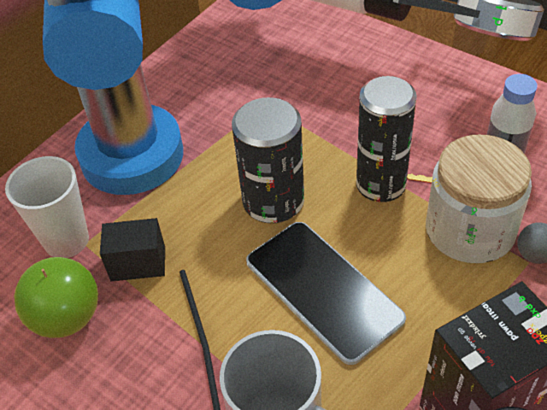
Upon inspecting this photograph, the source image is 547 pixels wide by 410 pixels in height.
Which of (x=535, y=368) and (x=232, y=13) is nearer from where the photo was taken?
(x=535, y=368)

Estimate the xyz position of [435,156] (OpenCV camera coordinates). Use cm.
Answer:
(17.8, -5.3, 83.5)

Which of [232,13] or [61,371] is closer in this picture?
[61,371]

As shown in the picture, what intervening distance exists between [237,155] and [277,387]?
0.223 m

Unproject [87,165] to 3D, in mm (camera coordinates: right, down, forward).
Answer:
(-198, -42, 809)

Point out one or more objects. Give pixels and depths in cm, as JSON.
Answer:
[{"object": "cup", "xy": [55, 217], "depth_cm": 71.6}, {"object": "phone", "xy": [326, 292], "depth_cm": 72.0}, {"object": "ball", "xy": [533, 243], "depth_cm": 71.2}, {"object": "can", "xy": [502, 18], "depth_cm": 74.2}]

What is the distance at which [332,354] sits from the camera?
2.255ft

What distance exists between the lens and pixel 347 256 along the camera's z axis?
75.6 cm

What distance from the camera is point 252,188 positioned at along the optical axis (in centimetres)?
74.8

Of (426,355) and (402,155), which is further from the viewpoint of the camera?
(402,155)

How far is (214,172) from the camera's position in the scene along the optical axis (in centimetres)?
83.8

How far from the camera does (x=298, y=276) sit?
73.4 cm

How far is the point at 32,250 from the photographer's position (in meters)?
0.784

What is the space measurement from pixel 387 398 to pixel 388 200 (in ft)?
0.717

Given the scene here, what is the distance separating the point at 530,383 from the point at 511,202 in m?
0.191

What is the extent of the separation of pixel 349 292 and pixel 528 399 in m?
0.203

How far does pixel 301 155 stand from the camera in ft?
2.422

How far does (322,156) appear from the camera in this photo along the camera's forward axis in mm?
844
